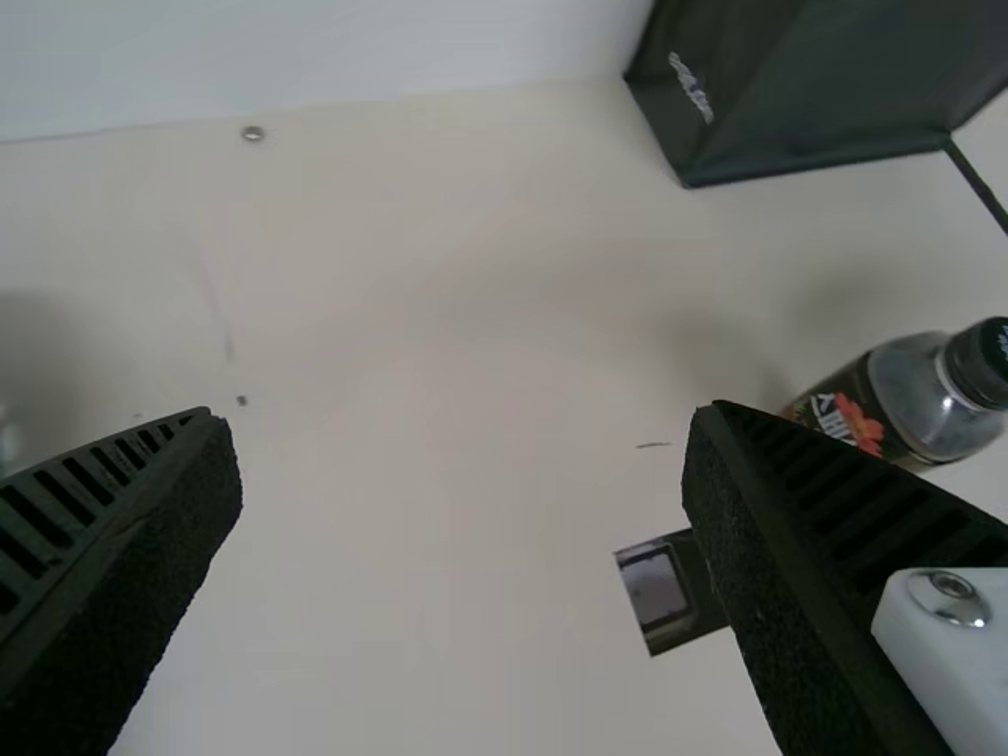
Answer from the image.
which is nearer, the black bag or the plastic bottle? The plastic bottle.
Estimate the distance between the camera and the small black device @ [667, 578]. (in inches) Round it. ~14 in.
